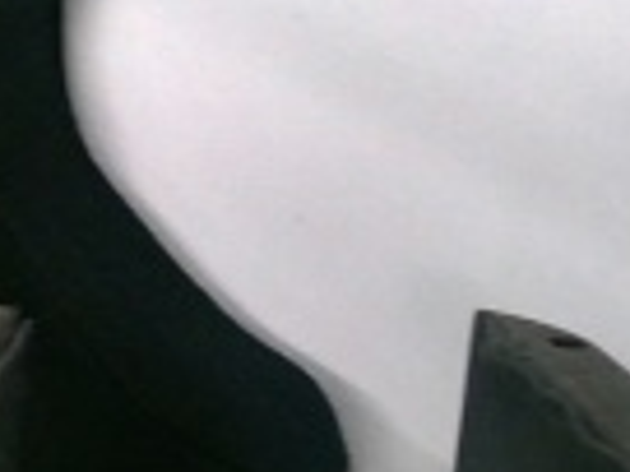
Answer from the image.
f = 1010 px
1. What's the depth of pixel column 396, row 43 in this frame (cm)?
15.5 cm
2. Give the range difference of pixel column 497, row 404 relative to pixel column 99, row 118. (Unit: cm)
-6.1 cm
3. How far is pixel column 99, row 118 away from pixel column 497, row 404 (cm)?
8.4 cm
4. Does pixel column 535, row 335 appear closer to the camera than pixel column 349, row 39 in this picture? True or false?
True
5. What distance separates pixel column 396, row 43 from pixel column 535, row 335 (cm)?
7.1 cm
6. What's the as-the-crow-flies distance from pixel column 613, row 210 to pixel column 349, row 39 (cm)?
4.6 cm
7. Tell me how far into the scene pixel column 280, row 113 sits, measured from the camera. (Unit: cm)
15.0 cm
